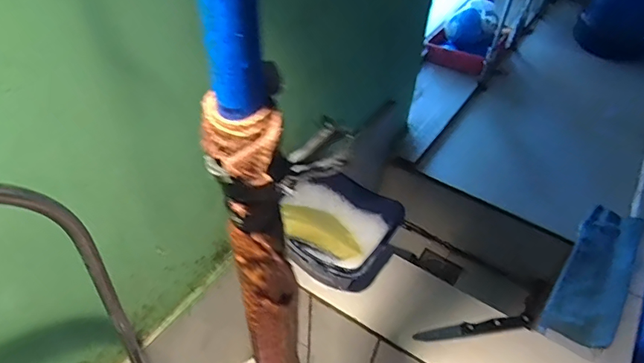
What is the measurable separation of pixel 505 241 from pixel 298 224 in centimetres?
67.5

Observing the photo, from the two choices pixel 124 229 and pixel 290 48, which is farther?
pixel 290 48

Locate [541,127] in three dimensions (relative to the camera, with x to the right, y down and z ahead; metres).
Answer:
(0.688, -0.170, 1.459)

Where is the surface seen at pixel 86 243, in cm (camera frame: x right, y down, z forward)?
(-17.3, 4.6, 34.9)

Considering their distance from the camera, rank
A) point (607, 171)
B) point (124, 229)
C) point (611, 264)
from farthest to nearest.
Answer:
point (607, 171), point (611, 264), point (124, 229)

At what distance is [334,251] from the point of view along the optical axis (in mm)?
665

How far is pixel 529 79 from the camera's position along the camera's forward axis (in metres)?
1.480

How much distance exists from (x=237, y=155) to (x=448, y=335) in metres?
0.549

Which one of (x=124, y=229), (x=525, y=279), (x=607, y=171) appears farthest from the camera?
(x=607, y=171)

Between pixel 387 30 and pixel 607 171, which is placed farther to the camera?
pixel 607 171

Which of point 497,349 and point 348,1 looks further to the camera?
point 348,1

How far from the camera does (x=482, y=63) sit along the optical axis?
1404 mm

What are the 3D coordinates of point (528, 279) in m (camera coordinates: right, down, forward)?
(0.513, 0.241, 1.142)

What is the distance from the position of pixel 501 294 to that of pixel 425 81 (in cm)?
66.1

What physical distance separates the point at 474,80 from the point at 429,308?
3.069 ft

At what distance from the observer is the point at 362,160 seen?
4.003 ft

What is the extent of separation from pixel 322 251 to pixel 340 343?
0.365 meters

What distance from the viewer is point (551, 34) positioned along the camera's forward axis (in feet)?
5.597

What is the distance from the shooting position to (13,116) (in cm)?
35.4

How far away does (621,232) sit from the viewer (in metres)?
1.041

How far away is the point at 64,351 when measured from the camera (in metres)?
0.521

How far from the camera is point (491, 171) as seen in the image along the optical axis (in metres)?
1.463

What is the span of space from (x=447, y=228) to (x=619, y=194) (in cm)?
52.6
